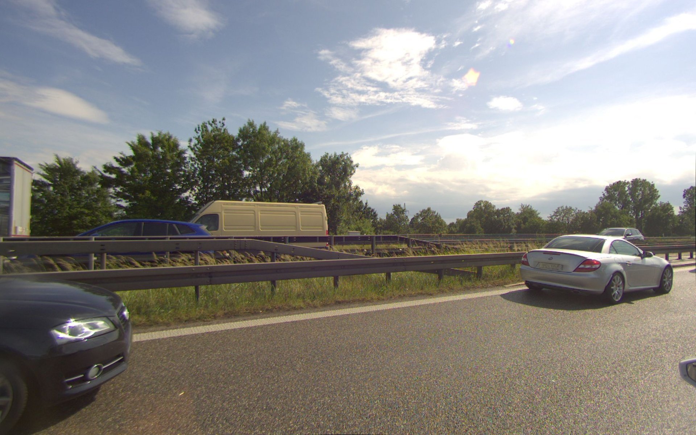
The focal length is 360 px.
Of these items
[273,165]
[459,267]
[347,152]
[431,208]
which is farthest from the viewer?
[431,208]

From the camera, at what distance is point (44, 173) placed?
14.0 m

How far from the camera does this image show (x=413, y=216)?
79.8 metres

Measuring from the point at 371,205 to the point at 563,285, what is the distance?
68.0m

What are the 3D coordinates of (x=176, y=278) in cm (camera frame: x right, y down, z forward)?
(-268, 86, 550)

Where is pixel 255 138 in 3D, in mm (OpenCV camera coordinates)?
(-7471, -6151, 28000)

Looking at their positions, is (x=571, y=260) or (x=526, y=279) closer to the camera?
(x=571, y=260)

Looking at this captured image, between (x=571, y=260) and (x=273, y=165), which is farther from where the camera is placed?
(x=273, y=165)

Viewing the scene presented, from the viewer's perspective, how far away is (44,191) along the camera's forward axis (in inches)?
550

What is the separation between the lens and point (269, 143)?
28801 millimetres

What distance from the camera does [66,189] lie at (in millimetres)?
14354

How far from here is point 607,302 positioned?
6.73m

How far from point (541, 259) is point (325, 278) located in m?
4.61

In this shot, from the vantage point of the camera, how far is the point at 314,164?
33.5 m

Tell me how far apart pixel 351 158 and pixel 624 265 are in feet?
102

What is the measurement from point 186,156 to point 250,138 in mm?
5892

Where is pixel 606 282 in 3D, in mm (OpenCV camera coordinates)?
(4973, 1166, 6931)

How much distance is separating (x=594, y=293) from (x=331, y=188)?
27.3 metres

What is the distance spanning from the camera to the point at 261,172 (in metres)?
28.2

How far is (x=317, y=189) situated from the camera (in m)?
32.5

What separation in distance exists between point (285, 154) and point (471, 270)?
22.5m

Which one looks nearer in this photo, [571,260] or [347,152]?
[571,260]

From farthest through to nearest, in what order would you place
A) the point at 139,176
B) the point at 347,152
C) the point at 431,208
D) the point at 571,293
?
the point at 431,208
the point at 347,152
the point at 139,176
the point at 571,293
